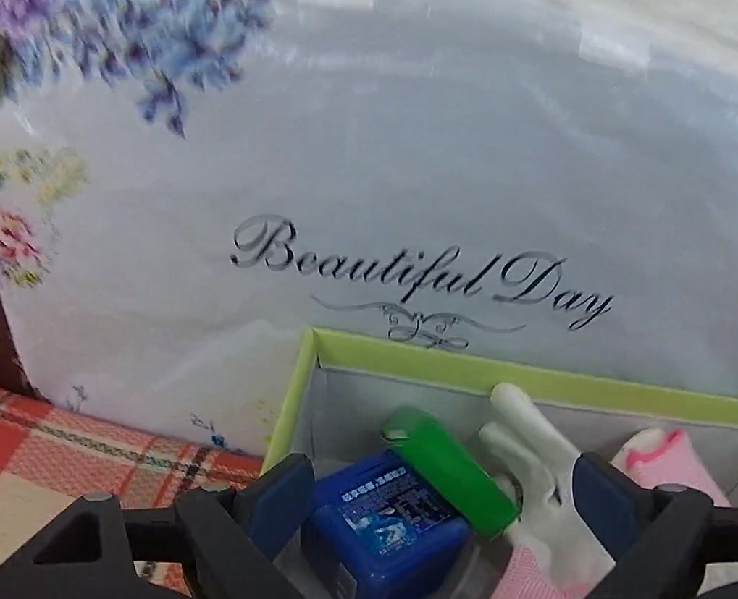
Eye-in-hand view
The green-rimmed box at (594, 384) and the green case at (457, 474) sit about 3.3 in from each other.
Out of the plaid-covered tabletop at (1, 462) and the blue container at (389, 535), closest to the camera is the blue container.
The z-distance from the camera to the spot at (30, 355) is 11.3 in.
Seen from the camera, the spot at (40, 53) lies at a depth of 7.7 in.
